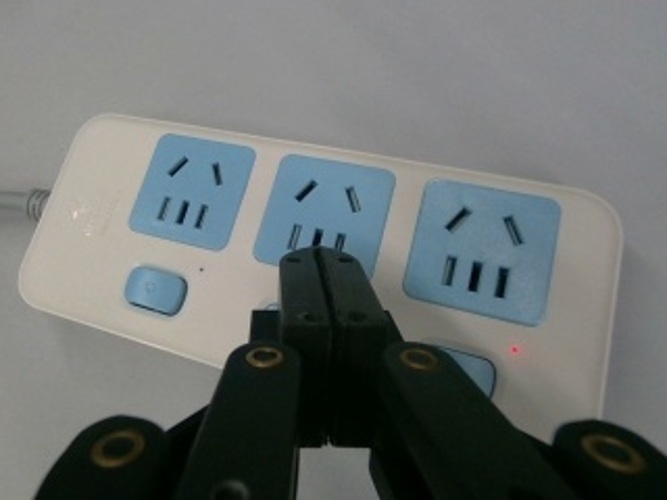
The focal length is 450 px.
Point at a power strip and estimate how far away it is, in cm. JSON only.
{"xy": [184, 203], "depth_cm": 13.9}
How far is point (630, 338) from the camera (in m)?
0.129
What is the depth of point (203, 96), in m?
0.185
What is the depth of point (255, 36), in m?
0.187
